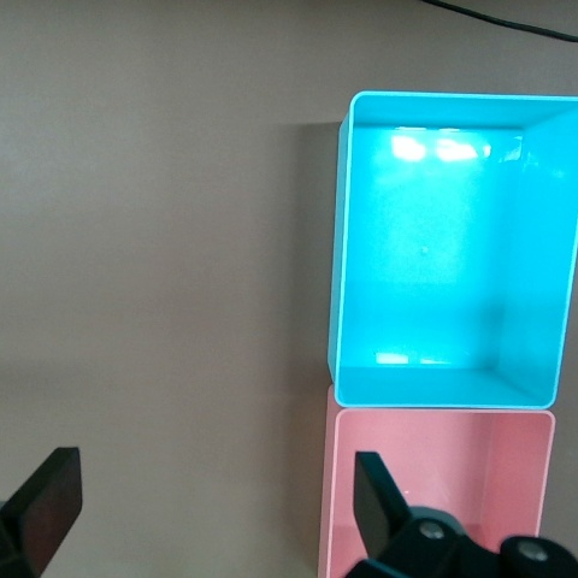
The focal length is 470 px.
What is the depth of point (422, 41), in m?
0.527
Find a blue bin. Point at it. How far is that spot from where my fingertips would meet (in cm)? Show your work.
Where the fingertips would meet: pixel (221, 460), depth ~ 16.4 cm
Blue bin: pixel (461, 187), depth ~ 55.7 cm
Forward = object depth - fingertip depth = 55.7 - 16.4 = 39.3 cm
Right of the fingertips ~ 26.2 cm
Down from the fingertips ~ -18.4 cm
Distance = sqrt(forward**2 + right**2 + down**2) = sqrt(39.3**2 + 26.2**2 + (-18.4)**2) = 50.7 cm
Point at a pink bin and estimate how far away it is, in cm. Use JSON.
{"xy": [475, 464], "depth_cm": 61.3}
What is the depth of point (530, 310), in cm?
53.3
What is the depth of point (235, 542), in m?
0.636
